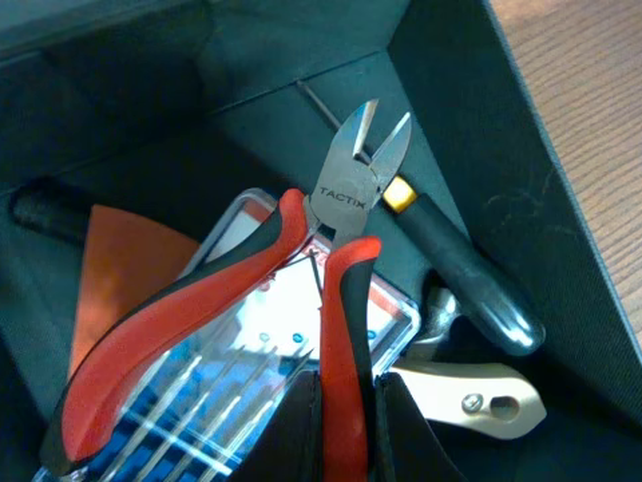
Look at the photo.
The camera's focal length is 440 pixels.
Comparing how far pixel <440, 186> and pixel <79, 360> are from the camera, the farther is pixel <440, 186>.
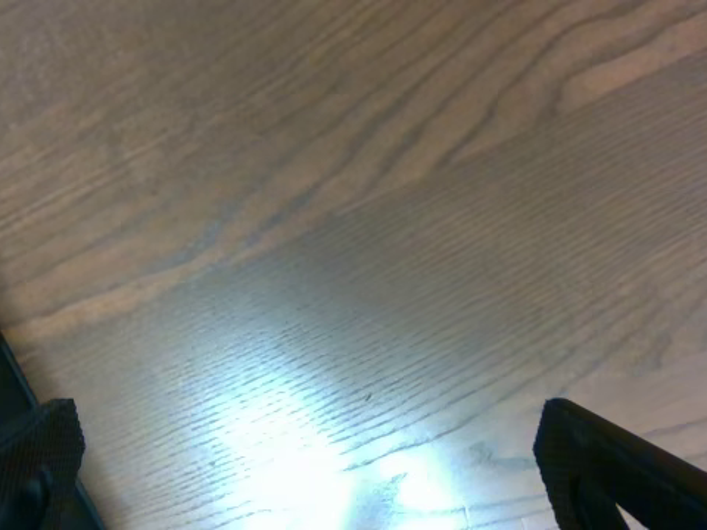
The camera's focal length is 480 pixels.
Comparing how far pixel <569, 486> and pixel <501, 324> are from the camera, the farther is pixel <501, 324>.
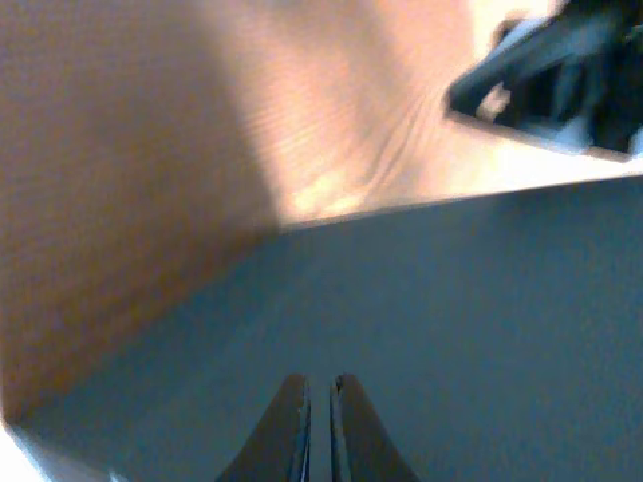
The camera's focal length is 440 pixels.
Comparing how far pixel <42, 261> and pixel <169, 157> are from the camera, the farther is pixel <169, 157>.
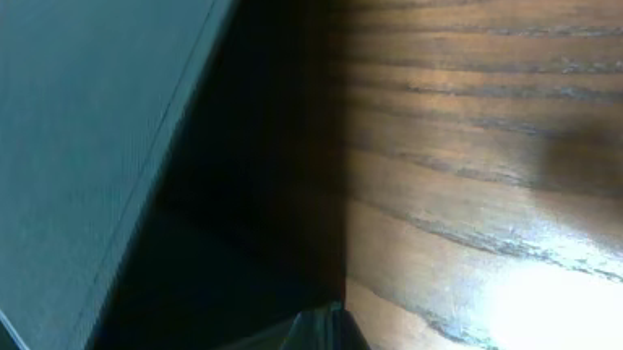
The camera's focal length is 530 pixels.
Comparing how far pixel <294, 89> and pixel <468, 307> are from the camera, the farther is pixel <294, 89>.
